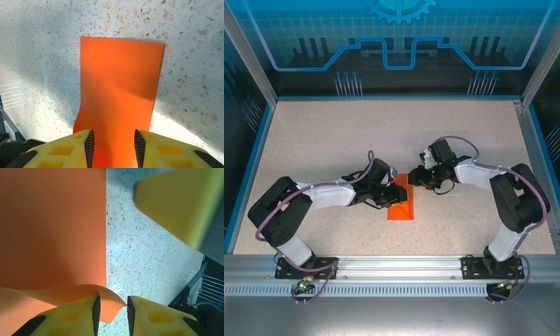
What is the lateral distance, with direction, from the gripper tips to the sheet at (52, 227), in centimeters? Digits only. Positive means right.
-4.3
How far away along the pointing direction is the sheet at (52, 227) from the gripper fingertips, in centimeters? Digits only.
2.3
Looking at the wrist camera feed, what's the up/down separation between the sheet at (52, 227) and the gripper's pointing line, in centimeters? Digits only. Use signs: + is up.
+4.5
